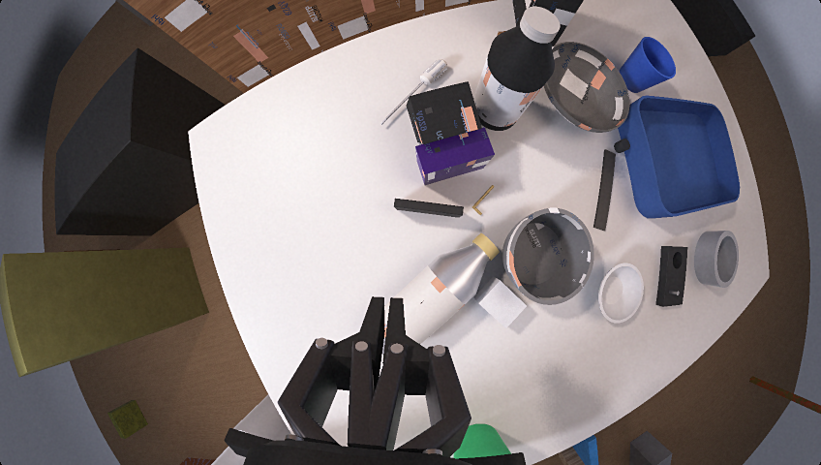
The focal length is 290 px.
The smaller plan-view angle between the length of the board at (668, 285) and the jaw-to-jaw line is 89°.
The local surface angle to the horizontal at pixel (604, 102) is 31°.
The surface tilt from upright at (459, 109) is 69°.
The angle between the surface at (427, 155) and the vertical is 90°.
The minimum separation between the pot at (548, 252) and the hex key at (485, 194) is 4 centimetres.
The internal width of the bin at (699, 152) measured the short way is 16 centimetres.
